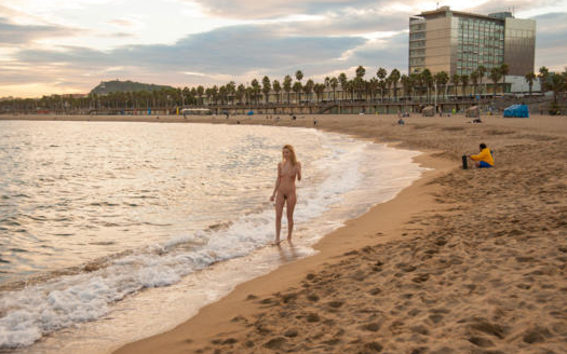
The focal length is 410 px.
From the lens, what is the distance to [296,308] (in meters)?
5.23

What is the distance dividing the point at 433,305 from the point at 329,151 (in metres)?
26.7

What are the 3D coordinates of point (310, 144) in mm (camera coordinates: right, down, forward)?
(2651, -3215, 40283)

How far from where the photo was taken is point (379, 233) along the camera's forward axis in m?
8.65

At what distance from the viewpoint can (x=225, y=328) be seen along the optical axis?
197 inches

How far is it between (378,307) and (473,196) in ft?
24.6

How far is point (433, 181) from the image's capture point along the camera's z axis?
14.2m

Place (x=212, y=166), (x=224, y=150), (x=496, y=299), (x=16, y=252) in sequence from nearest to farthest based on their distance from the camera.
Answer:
(x=496, y=299) < (x=16, y=252) < (x=212, y=166) < (x=224, y=150)

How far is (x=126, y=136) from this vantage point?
2731 inches

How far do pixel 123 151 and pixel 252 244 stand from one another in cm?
3426

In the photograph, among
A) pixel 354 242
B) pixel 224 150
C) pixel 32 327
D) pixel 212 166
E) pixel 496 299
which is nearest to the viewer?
pixel 496 299

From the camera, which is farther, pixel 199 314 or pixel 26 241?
pixel 26 241

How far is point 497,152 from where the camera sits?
19.0 meters

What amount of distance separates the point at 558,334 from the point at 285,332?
263cm

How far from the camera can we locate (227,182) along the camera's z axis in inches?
749

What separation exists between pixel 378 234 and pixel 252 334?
4.57 m

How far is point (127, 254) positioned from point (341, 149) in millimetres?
25003

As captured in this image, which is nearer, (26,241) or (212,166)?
(26,241)

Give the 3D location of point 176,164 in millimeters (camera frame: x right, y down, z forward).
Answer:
(-7057, -819, 27439)

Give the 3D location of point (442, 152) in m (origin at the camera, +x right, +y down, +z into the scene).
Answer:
(9.29, -1.42, 23.95)

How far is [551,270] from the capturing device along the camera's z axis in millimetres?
5182

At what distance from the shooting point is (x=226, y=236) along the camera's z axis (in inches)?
384

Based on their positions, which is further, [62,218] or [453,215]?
[62,218]
